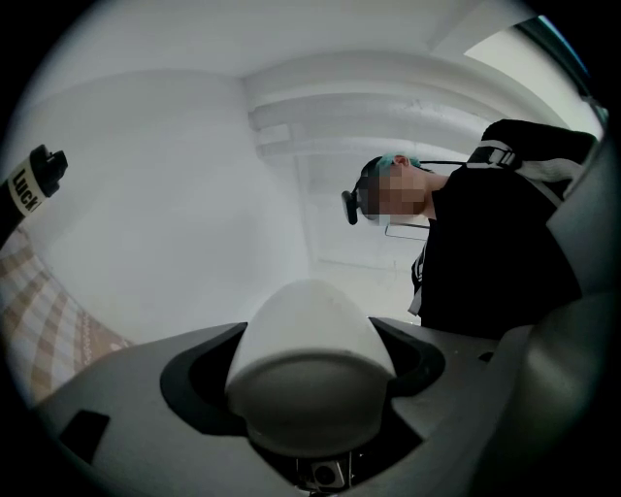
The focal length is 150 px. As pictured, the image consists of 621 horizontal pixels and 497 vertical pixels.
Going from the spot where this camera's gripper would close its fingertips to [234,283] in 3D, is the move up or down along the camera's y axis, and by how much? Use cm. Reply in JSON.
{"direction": "down", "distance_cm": 16.4}

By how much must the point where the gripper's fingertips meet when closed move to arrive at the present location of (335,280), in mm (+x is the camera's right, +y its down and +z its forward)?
(500, 600, 2761)

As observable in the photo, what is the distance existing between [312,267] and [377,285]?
1391mm

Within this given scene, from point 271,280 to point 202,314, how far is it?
0.676 metres

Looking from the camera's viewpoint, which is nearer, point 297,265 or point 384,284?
point 297,265

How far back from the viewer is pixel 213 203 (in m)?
0.604

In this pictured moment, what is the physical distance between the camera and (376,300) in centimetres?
268.4

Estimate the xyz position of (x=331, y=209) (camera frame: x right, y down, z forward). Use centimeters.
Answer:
(34.7, -62.4, 231.2)

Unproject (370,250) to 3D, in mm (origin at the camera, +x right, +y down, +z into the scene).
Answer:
(1119, 62, 2601)

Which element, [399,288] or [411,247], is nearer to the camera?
[411,247]

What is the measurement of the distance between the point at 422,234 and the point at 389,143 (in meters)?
1.578

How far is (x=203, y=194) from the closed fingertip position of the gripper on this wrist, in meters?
0.704

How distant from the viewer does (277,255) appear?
131.0cm

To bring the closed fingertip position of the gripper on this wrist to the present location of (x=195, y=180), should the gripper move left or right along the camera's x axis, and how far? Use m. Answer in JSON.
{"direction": "left", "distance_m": 0.487}

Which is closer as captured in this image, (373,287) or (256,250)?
(256,250)

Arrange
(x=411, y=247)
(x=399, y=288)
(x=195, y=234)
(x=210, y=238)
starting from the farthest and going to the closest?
(x=399, y=288) → (x=411, y=247) → (x=210, y=238) → (x=195, y=234)

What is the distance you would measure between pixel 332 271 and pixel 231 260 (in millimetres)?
2391

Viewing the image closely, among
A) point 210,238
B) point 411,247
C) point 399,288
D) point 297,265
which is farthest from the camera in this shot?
point 399,288

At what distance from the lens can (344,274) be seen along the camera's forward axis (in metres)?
2.912

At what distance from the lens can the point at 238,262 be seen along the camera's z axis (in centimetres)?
82.3

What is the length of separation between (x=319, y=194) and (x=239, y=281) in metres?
1.815

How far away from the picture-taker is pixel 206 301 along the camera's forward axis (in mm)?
608

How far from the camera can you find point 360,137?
2.127ft

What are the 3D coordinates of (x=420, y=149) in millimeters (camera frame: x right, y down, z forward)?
(590, -527, 580)

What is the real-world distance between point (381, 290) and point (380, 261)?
62.0 centimetres

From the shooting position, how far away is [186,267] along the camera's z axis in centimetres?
50.7

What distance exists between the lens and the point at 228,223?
0.715 m
